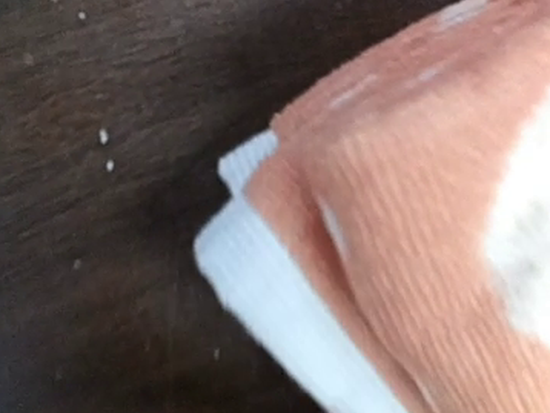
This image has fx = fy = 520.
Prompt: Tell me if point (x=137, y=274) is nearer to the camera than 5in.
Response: yes

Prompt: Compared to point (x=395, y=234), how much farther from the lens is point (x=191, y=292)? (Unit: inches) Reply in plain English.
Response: It's 1.5in farther away.

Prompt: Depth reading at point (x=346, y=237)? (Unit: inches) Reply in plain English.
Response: About 2.8in.

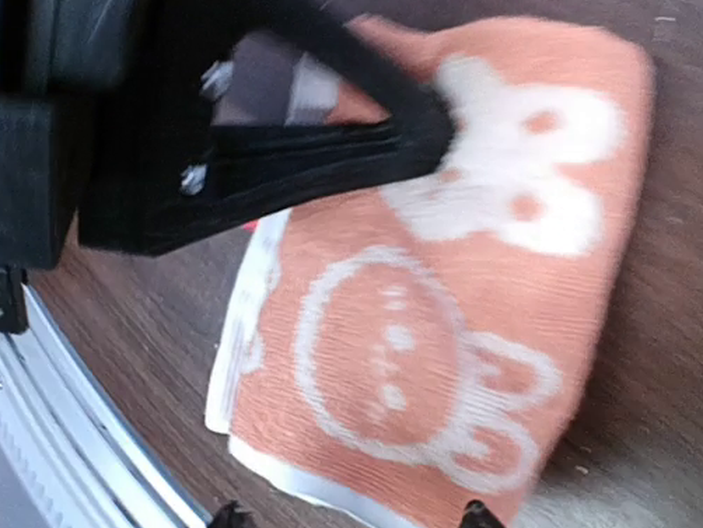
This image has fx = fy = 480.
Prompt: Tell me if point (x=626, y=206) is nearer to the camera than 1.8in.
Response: no

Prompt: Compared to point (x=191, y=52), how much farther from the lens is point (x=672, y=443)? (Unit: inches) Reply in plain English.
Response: It's 1.4in farther away.

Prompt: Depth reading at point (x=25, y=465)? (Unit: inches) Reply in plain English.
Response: About 9.4in.

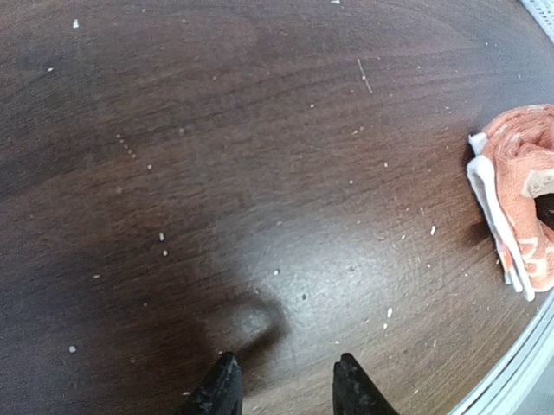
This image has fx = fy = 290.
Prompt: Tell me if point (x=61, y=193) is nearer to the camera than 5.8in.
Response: yes

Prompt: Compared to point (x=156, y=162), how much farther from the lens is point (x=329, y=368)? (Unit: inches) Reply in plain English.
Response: It's 1.1in farther away.

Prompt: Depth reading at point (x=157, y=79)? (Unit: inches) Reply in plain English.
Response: About 3.7in.

